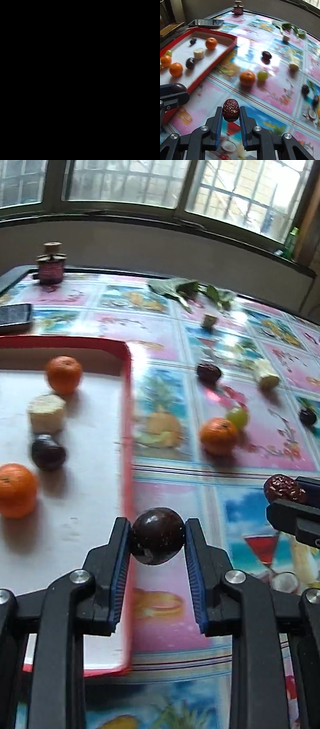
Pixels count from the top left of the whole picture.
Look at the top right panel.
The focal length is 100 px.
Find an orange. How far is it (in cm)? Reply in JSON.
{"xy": [246, 78], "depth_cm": 19.3}
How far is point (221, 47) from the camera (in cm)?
28.3
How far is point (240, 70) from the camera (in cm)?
23.6
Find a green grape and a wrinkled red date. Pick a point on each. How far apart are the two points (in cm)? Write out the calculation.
Green grape: at (262, 75), depth ≈ 20.3 cm
Wrinkled red date: at (230, 112), depth ≈ 11.1 cm
Offset across the image ≈ 8.7 cm
Depth offset = 20.3 - 11.1 = 9.2 cm
Distance = √(offset across the image² + depth offset²) = √(8.7² + 9.2²) = 12.7 cm
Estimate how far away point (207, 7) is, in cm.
118.8
